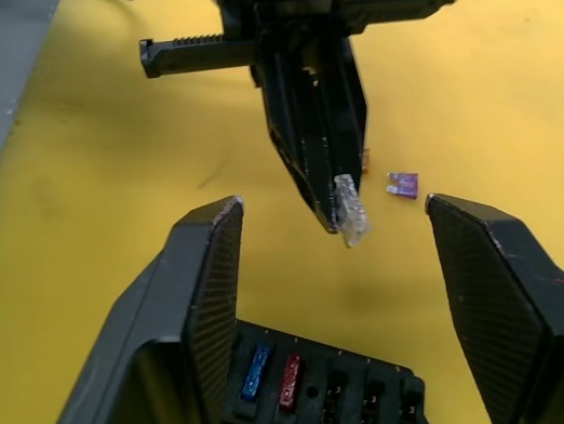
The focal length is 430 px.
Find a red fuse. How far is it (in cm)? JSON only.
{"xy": [289, 380], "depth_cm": 16.0}
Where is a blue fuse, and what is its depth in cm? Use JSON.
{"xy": [256, 373], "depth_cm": 16.0}
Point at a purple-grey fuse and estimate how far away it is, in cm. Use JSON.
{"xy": [404, 183], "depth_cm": 26.2}
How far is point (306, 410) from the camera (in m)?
0.158
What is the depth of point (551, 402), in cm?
6.2
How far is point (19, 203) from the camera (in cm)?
21.6
